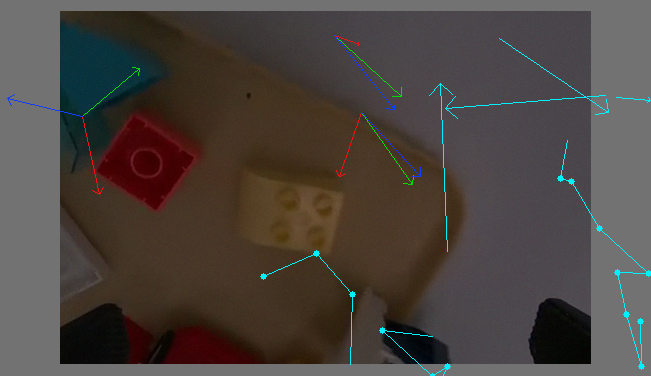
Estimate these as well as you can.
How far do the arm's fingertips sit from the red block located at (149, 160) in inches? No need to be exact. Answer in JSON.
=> {"estimate_in": 5}
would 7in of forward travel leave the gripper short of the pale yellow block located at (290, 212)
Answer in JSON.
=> {"estimate": false}
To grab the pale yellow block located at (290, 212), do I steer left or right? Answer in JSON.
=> {"estimate": "left"}
